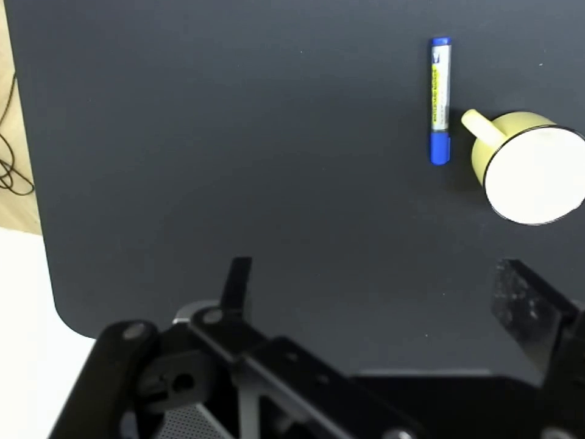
Comparing the whole marker at (440, 98) with the spot at (287, 262), the nearer to the camera is the whole marker at (440, 98).
Comparing the spot at (277, 199) with the spot at (575, 132), the nearer to the camera is the spot at (575, 132).
Relative to the camera, the spot at (8, 387) sits at a depth of 40 in.
Measured point to point, the spot at (8, 387) and the whole marker at (440, 98) are 43 in apart.
A string stretched from the spot at (15, 138) to the spot at (124, 132) would measure 41 in.
Of the spot at (318, 257) and the spot at (15, 138), nearest the camera position is the spot at (318, 257).
